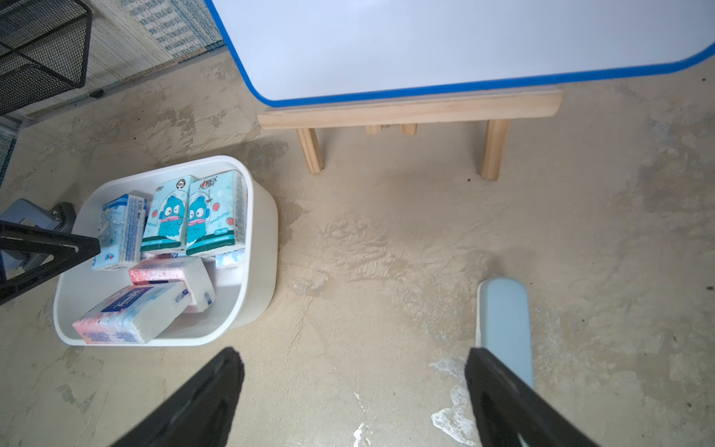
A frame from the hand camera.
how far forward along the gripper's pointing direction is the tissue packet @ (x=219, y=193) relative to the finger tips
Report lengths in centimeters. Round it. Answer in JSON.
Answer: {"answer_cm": 17}
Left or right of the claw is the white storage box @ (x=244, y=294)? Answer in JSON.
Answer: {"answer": "left"}
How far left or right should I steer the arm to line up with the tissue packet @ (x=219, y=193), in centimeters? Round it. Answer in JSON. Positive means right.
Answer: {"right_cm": -14}
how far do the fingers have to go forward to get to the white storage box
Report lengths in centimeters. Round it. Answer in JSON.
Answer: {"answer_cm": 10}
